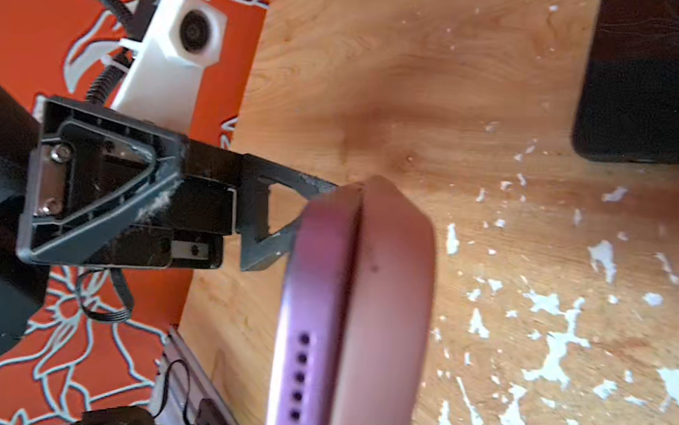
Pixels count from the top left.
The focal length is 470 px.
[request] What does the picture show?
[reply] A black robot gripper is by a purple and pink object with small holes along its edge, above a worn wooden surface with white patches, with a red patterned fabric to the left.
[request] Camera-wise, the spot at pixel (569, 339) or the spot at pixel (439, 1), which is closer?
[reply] The spot at pixel (569, 339) is in front.
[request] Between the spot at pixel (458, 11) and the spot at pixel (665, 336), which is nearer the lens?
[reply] I'd say the spot at pixel (665, 336).
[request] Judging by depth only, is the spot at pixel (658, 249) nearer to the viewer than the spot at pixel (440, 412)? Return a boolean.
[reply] true
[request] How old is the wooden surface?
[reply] I can't tell its age from the photo.
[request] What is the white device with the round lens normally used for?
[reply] capturing images or video
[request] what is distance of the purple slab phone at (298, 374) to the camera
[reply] About 5.8 cm from the camera.
